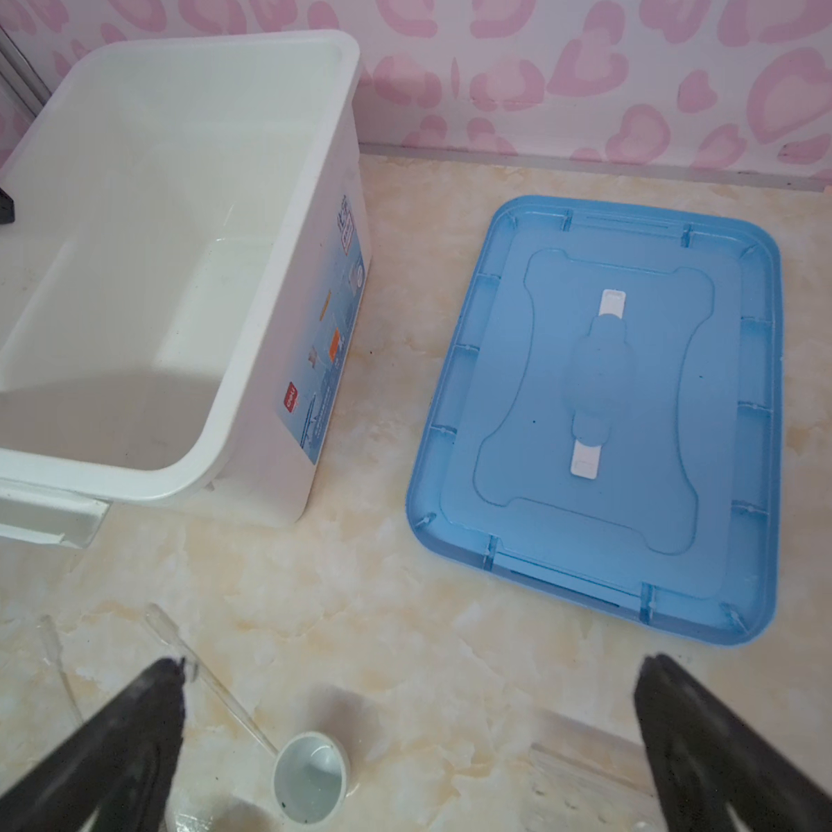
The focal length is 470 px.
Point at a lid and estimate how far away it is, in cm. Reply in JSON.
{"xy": [599, 469], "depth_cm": 34.8}
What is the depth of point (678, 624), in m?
0.30
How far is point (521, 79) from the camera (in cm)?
46.1
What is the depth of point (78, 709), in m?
0.34
